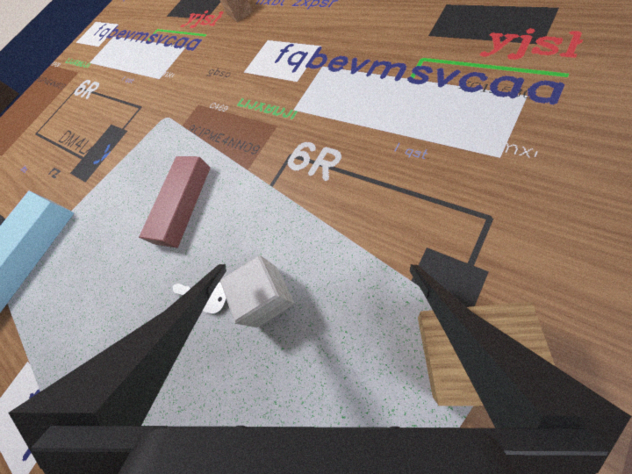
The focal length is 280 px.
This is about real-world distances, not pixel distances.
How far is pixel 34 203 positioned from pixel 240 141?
218mm

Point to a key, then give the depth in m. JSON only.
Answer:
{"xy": [214, 301], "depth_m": 0.204}

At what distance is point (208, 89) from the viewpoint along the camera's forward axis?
0.32 meters

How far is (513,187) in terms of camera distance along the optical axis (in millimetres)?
183

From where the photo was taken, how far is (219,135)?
28.3cm

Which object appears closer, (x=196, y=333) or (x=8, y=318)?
(x=196, y=333)

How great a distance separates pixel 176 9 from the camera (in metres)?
0.42

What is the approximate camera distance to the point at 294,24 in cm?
32.1

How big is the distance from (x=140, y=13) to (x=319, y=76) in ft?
1.28

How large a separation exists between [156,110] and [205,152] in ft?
0.39

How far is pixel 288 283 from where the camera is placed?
0.650ft

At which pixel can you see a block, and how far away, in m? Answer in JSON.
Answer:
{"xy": [256, 292], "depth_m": 0.168}

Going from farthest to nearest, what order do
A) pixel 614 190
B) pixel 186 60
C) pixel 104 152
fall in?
pixel 186 60, pixel 104 152, pixel 614 190

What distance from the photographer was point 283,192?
23.4 cm

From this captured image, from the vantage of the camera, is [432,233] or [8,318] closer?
[432,233]

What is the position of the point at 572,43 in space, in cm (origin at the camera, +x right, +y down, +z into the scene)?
(19.5, -14.7, 21.2)

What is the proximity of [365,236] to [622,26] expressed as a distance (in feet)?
0.81

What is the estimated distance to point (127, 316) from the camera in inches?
8.88

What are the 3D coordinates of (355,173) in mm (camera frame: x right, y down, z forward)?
(32, -50, 221)
